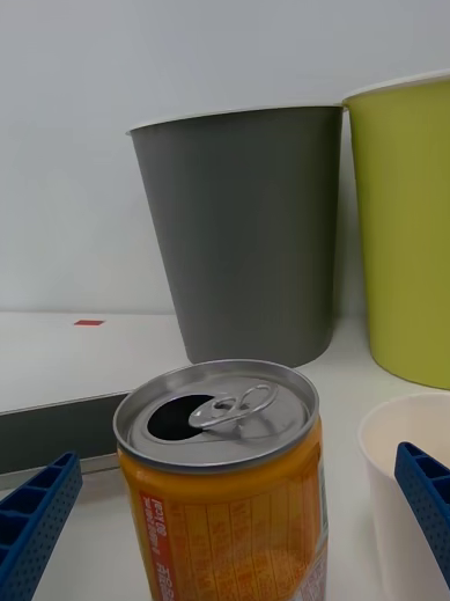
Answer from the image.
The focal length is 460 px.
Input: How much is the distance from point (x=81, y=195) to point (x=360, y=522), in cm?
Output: Roughly 55.0 centimeters.
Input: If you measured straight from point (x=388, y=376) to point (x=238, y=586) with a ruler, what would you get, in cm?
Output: Just about 32.6 centimeters.
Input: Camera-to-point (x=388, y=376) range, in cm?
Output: Depth: 39.4 centimeters.
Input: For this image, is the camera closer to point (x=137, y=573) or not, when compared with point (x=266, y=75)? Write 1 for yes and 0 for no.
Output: 1
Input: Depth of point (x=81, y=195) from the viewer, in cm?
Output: I'd say 63.7 centimeters.
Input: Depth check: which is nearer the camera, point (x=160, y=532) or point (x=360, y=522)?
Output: Should be point (x=160, y=532).
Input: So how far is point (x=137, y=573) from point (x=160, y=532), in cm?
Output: About 15.5 centimeters.
